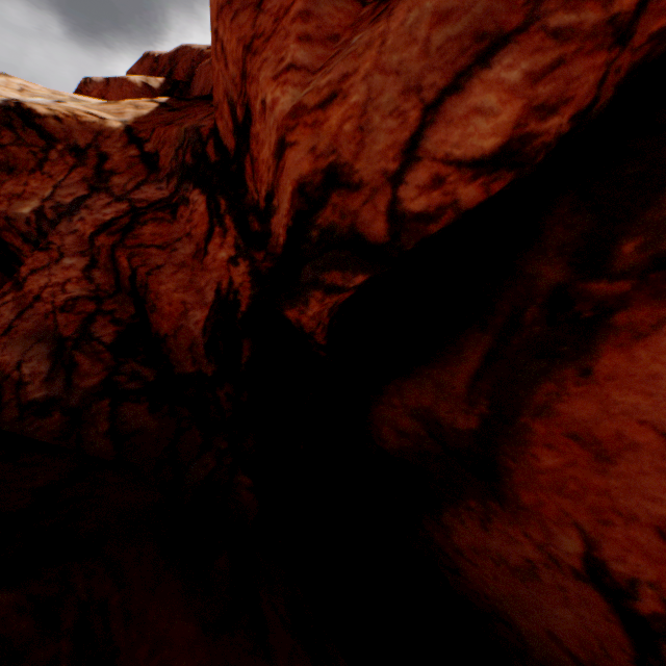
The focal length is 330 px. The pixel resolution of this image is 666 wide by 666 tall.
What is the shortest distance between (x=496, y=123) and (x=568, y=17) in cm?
90

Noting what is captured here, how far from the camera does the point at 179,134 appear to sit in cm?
593

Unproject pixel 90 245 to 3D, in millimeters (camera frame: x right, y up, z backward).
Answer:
(-4364, 1579, -5980)

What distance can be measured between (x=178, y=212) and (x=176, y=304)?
1.70 meters

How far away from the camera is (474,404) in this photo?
4.72m

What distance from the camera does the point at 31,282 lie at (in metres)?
5.77

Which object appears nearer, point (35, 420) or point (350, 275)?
point (350, 275)

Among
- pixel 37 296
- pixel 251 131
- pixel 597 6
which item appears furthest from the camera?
pixel 37 296

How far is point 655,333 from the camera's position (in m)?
3.38

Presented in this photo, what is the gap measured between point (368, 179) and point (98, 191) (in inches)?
211

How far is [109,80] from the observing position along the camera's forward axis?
1594 cm

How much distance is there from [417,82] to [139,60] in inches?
961

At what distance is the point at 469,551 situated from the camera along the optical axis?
5.14m

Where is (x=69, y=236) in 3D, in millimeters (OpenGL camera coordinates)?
(-4688, 1711, -5918)

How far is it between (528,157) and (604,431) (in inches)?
120

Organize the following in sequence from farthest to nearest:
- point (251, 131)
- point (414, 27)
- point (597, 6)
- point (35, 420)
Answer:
point (35, 420) → point (251, 131) → point (414, 27) → point (597, 6)

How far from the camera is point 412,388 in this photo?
5.40 meters

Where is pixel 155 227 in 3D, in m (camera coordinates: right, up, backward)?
(-3.13, 1.86, -5.88)

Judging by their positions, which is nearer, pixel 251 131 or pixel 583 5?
pixel 583 5

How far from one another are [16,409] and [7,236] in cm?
339

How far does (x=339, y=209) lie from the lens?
401cm

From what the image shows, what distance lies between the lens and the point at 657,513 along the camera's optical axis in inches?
136

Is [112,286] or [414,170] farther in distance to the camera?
[112,286]
